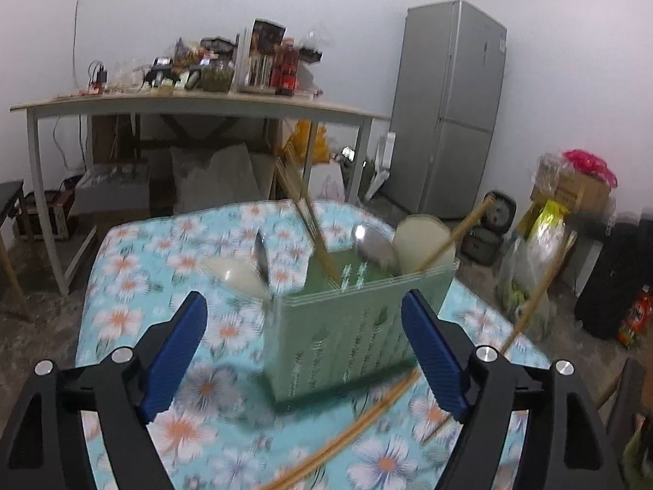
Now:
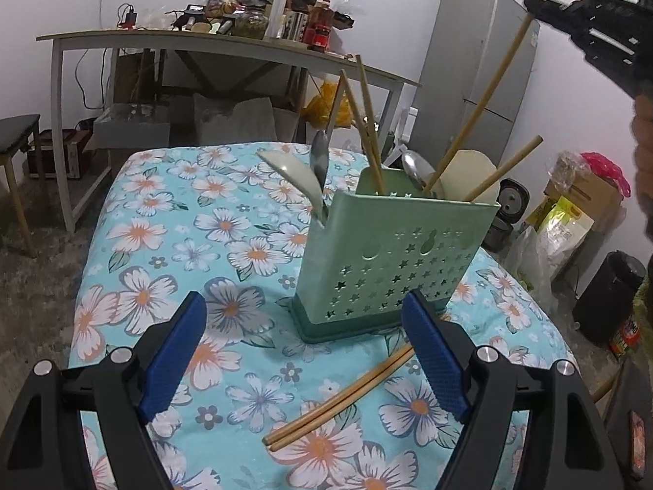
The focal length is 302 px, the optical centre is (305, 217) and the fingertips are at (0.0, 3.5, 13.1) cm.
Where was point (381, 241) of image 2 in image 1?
[329, 327]
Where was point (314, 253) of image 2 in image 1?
[271, 339]
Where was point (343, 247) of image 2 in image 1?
[291, 340]
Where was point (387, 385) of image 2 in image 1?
[354, 446]
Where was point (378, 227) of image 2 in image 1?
[323, 317]
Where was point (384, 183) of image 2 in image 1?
[334, 264]
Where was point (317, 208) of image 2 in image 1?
[266, 301]
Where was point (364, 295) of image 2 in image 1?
[324, 369]
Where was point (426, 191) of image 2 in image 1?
[379, 264]
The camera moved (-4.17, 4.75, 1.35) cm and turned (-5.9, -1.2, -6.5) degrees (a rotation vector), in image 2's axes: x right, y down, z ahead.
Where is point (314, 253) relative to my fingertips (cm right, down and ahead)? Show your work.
In image 1: (271, 339)
Lens distortion: too large to triangulate
Depth ≈ 23.4 cm
Right of the camera = (x - centre x) · depth / focal length = (314 - 305) · 23.4 / 302 = 0.7 cm
Down from the camera = (y - centre y) · depth / focal length = (253 - 217) · 23.4 / 302 = 2.8 cm
From the fingertips = (right, down, depth) - fingertips = (0.7, 2.8, 23.4) - (0.0, 3.5, 13.1) = (0.7, -0.7, 10.3) cm
Between the fingers? no
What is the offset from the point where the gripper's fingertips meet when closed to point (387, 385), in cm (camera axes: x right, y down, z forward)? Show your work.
In image 1: (354, 446)
Lens distortion: too large to triangulate
Depth ≈ 21.8 cm
Right of the camera ≈ 6.9 cm
Down from the camera ≈ 14.1 cm
From the fingertips = (right, down, depth) - fingertips = (6.9, 14.1, 21.8) - (0.0, 3.5, 13.1) = (6.9, 10.6, 8.7) cm
Between the fingers? no
